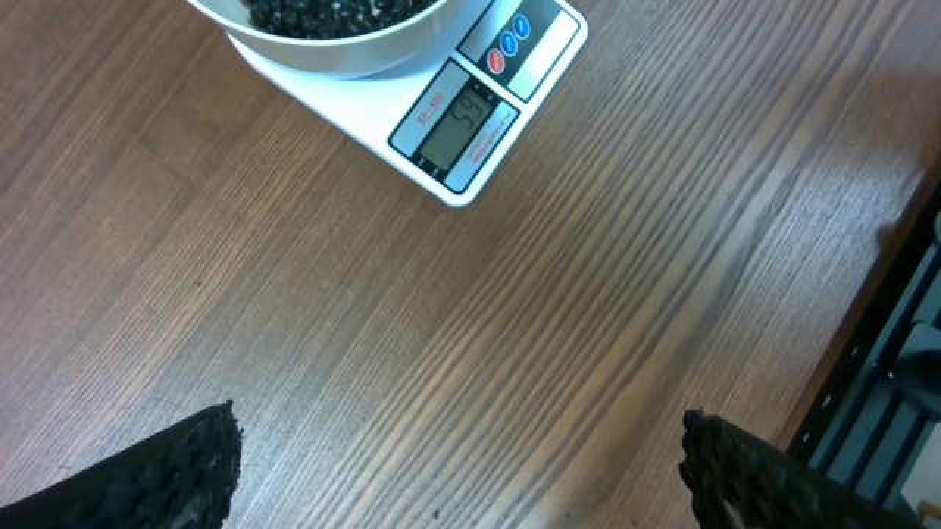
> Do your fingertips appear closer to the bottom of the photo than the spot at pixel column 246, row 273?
yes
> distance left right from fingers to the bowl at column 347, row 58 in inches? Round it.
left 2 in
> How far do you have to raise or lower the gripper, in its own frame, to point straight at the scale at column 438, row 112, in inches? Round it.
up 1 in
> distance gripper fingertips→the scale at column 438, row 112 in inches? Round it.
9 in
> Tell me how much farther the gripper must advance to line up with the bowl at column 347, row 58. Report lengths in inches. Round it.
7 in
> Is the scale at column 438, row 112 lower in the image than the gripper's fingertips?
no
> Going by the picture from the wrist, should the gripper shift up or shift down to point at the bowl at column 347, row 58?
up
